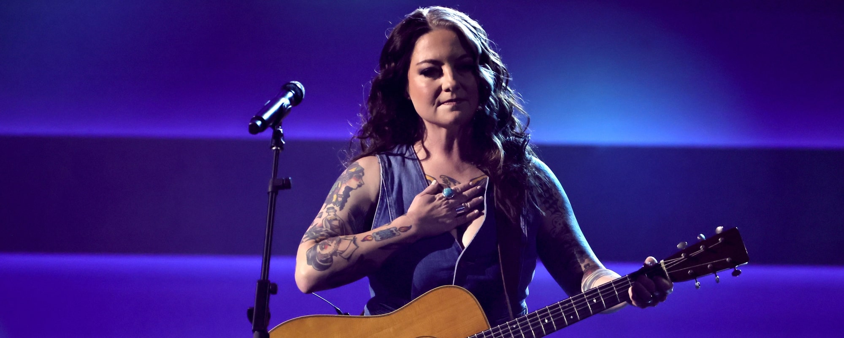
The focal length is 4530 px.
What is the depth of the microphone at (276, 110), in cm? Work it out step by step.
Edge pixels: (251, 134), (302, 83)
Real span across the view ≈ 13.8 cm
Span in pixels = √((302 − 251)² + (134 − 83)²) = 72 px
Distance from the camera = focal length × real span ÷ span in pixels = 4530 × 13.8 ÷ 72 = 868.2 cm
